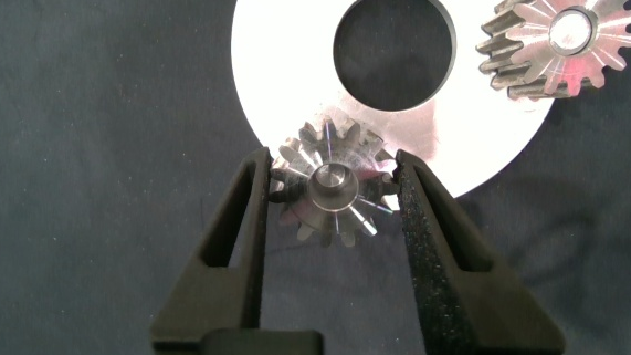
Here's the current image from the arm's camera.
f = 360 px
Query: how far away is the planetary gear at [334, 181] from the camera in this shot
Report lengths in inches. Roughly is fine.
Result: 4 inches
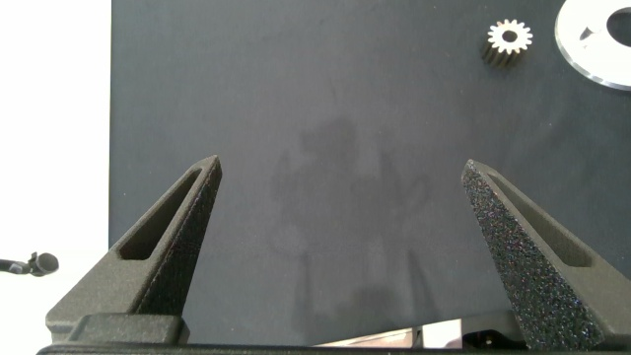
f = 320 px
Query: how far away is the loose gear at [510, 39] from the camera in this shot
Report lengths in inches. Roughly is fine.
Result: 13 inches
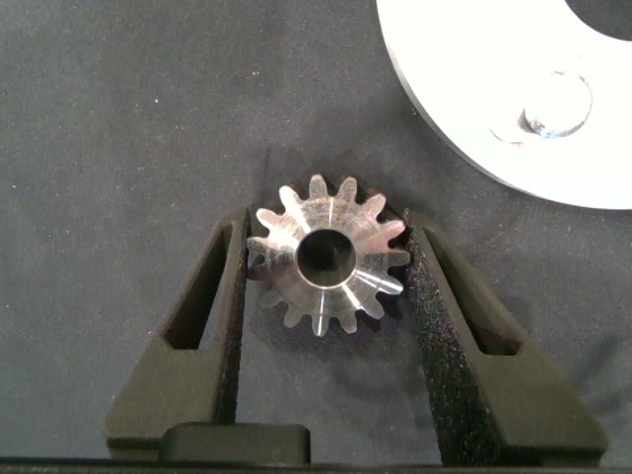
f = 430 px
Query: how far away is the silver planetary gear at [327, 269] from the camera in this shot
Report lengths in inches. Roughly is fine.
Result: 5 inches
